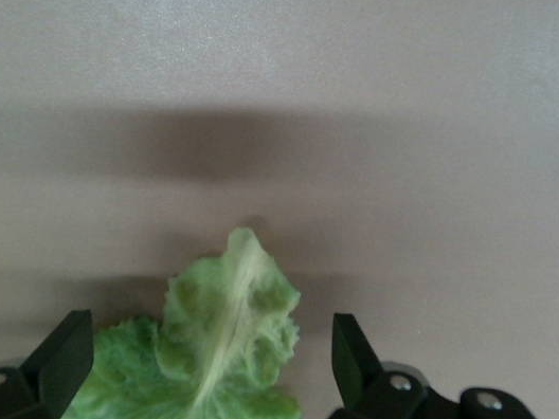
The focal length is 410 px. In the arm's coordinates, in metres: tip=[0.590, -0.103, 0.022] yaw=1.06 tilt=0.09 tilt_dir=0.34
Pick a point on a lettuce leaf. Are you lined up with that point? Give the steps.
Lettuce leaf: pixel (219, 352)
Where the gripper would land: (215, 308)
Error right in the image ≈ 0.001 m
Error up in the image ≈ -0.021 m
Image right, in the arm's axes = (cos(yaw), sin(yaw)) = (cos(1.06), sin(1.06)) = (0.489, 0.872)
Image up, in the arm's axes = (-sin(yaw), cos(yaw)) = (-0.872, 0.489)
Move = error right * image right + error up * image up = 0.001 * (0.489, 0.872) + (-0.021) * (-0.872, 0.489) = (0.019, -0.009) m
New position = tip + move = (0.590, -0.103) + (0.019, -0.009) = (0.609, -0.112) m
Length of the move = sqrt(0.019^2 + (-0.009)^2) = 0.021 m
Lined up (within 0.02 m)? 0.021 >= 0.02, so no
